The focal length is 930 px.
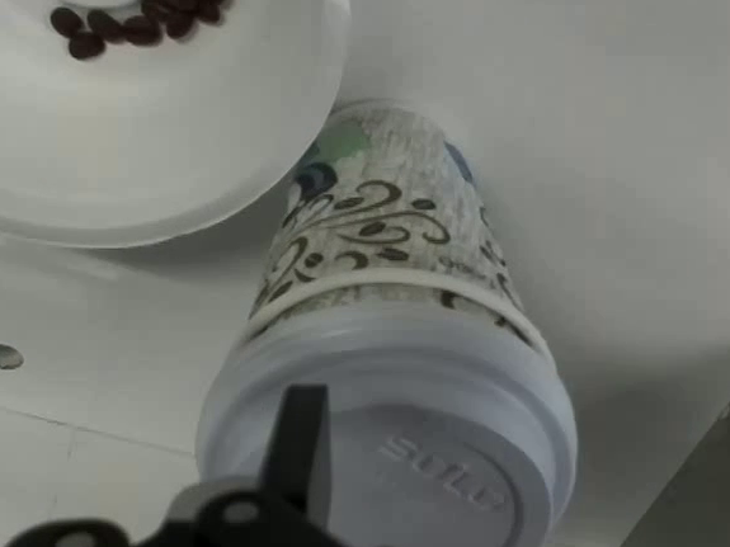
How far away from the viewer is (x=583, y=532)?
458mm

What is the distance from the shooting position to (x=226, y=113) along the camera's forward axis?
0.282 metres

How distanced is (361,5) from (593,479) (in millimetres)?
253

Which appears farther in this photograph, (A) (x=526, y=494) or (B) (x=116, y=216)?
(B) (x=116, y=216)

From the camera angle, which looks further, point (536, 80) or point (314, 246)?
point (536, 80)

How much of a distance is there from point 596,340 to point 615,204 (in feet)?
0.221

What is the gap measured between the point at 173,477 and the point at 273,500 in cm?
31.6

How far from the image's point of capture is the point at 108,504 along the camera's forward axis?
1.313 feet

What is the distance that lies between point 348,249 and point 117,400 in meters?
0.208

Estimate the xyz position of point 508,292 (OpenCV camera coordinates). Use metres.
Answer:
(0.036, 0.005, 0.232)

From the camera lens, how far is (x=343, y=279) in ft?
0.696

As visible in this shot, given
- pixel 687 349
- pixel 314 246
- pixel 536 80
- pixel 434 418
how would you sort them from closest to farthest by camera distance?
pixel 434 418 < pixel 314 246 < pixel 536 80 < pixel 687 349

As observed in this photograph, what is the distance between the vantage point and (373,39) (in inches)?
11.74

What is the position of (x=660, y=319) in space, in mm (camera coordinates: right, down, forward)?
(120, 19, 371)

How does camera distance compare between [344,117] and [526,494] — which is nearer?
[526,494]

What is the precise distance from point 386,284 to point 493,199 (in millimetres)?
139

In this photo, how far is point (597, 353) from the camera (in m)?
0.382

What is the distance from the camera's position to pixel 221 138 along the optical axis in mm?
280

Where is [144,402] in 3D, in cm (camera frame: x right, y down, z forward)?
(-9.4, 5.5, 40.1)

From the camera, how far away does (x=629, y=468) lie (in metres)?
0.427

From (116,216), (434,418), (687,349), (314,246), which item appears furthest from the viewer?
(687,349)

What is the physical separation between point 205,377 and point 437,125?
0.494ft

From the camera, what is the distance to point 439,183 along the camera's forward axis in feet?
0.876
